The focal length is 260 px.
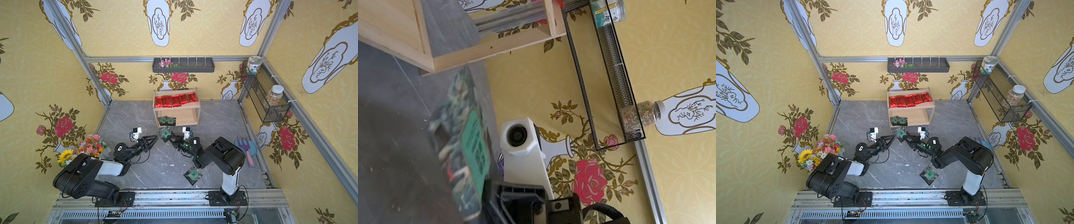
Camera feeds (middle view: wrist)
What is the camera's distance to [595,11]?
726 millimetres

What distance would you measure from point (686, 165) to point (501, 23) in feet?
2.34

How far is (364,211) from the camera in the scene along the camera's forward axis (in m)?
0.24

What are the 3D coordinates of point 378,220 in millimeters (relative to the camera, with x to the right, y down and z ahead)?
(-153, 99, 255)

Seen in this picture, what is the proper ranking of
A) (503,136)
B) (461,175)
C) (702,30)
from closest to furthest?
(461,175) → (503,136) → (702,30)

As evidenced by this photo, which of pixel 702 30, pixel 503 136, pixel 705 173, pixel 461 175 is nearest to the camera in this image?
pixel 461 175

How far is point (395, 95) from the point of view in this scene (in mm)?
332

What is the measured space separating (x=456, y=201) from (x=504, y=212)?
0.04 meters

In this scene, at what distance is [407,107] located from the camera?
35.0cm

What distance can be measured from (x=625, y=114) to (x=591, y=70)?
0.21 meters

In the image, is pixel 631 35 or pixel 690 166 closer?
pixel 690 166

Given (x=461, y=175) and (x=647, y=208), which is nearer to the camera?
(x=461, y=175)

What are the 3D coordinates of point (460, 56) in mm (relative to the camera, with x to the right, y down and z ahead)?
(-112, -78, 395)

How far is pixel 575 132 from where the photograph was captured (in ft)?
2.62

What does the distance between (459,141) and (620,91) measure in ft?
2.13

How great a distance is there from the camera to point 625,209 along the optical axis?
0.74 m

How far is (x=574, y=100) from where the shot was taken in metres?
0.81

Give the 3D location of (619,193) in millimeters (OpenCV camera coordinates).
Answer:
(247, 229, 748)

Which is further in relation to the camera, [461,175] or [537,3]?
[537,3]

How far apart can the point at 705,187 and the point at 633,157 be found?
0.22 meters

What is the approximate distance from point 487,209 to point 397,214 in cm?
18.3

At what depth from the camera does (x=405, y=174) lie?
0.31 m

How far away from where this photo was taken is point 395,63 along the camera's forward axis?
1.146 ft
